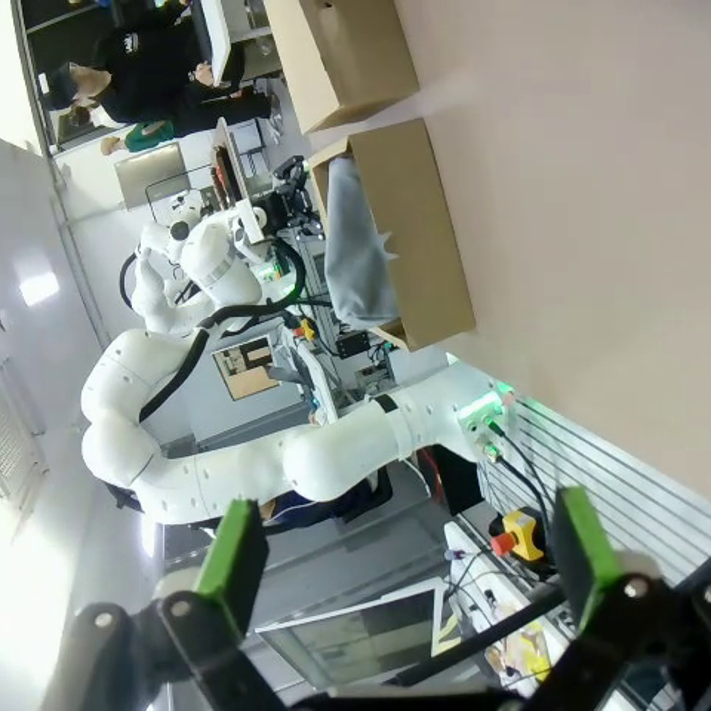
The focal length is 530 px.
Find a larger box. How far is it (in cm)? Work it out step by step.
Pixel: (396, 159)
Endpoints: (363, 134), (418, 347)
Size in pixels = √((418 - 363)² + (347 - 134)²) = 220 px
Actual size ≈ 23.4 cm
Distance = focal length × actual size / size in pixels = 530 × 23.4 / 220 = 56.4 cm
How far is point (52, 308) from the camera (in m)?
3.990
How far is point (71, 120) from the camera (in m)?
4.595
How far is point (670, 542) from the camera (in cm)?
58.3
